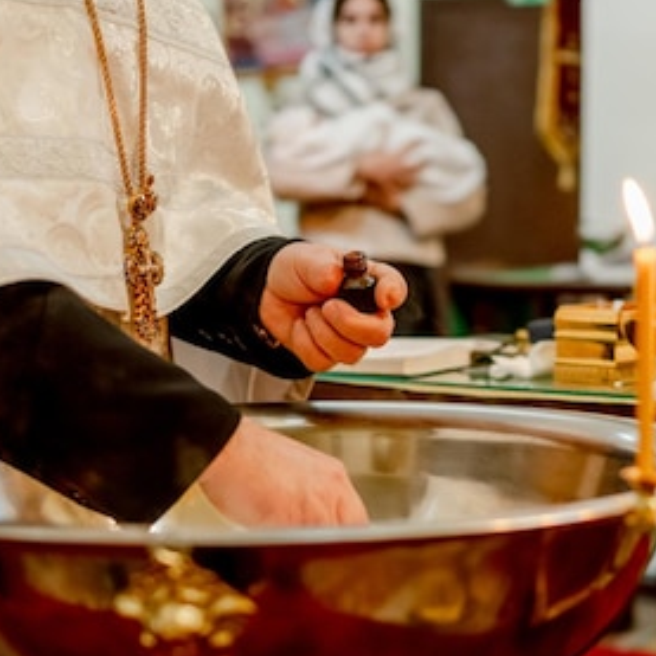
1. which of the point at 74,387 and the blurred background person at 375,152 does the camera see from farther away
blurred background person at 375,152
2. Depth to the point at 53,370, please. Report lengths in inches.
63.4
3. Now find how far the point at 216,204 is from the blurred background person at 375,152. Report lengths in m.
2.824
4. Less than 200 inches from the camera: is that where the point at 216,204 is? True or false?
True.
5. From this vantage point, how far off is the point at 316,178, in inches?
187.7
